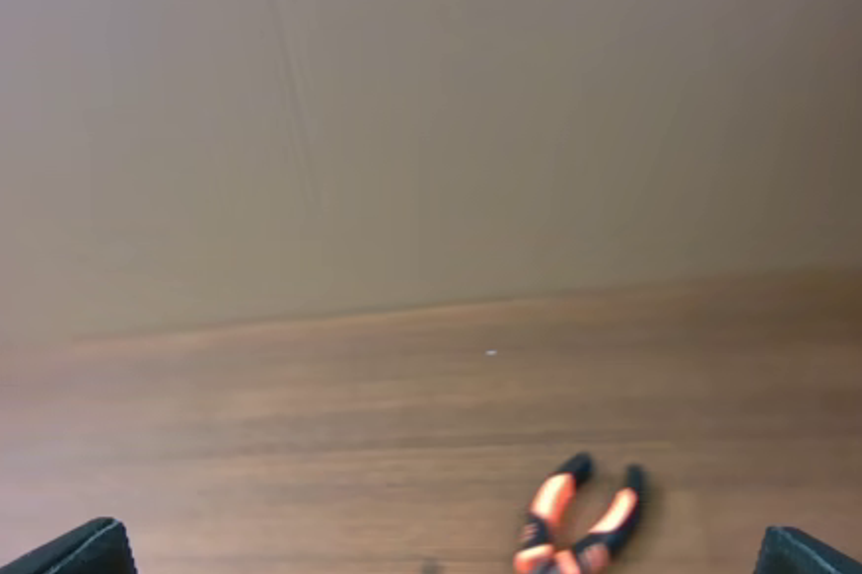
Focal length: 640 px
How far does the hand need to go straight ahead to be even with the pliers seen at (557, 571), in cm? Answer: 16.2
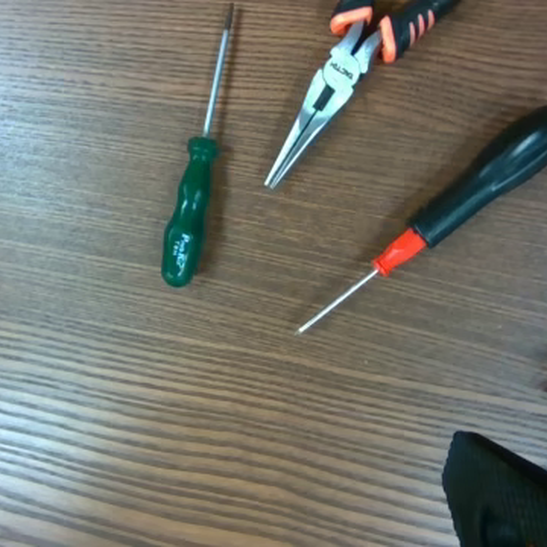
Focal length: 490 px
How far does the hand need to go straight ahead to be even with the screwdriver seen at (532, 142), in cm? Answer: 13.5
